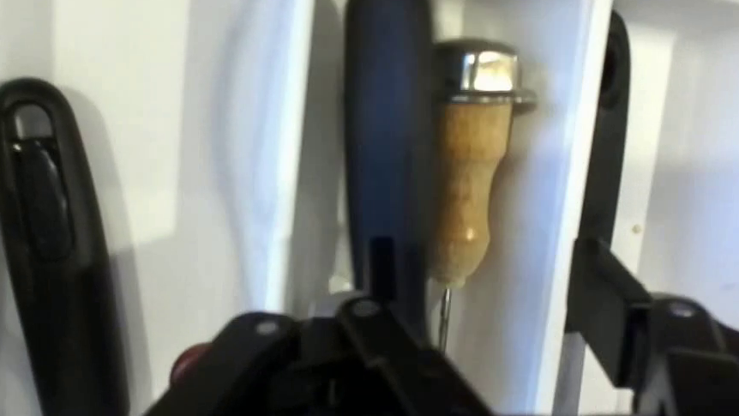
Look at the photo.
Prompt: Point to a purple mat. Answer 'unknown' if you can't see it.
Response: unknown

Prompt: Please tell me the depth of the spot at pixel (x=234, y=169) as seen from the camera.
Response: Close to 21.9 centimeters.

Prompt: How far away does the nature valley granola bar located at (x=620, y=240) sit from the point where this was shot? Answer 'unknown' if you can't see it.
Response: unknown

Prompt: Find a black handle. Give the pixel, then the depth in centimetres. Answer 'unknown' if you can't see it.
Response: (x=384, y=129), 17.5 centimeters

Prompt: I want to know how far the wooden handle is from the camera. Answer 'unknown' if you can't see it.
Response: It's roughly 20.2 centimeters from the lens.

